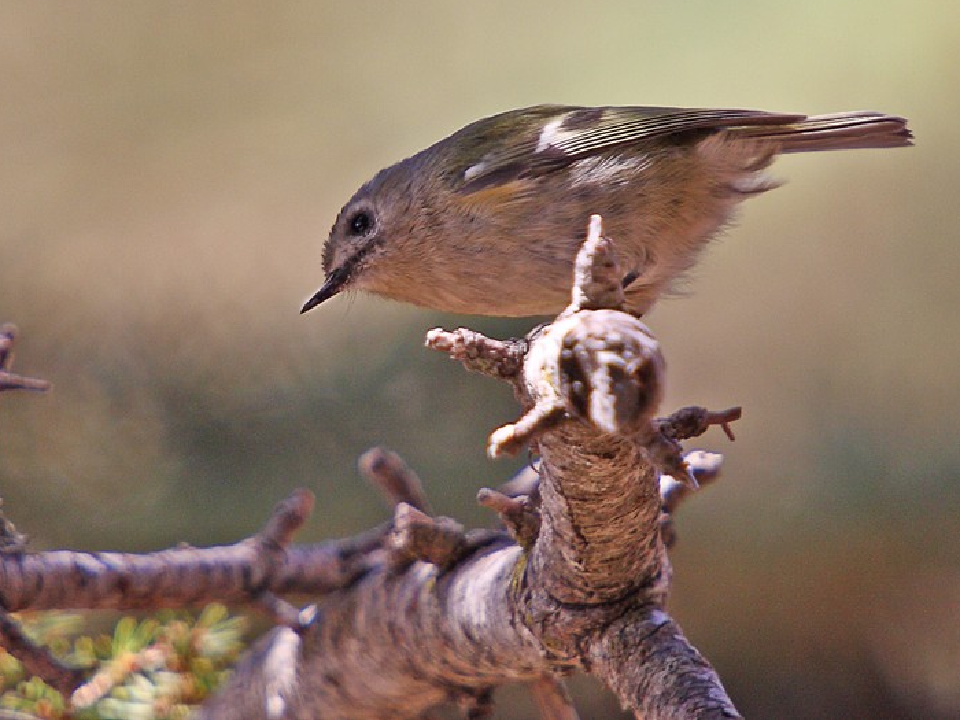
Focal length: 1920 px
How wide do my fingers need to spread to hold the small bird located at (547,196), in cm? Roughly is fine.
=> 3 cm
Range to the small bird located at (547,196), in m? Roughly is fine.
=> 0.27 m
